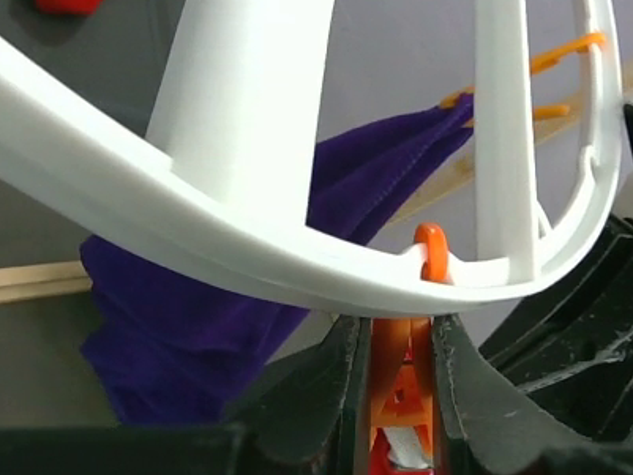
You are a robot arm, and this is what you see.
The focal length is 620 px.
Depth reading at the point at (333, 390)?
9.4 centimetres
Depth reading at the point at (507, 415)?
8.1 centimetres
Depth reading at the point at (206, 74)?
12.0 centimetres
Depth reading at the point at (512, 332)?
23.0 centimetres
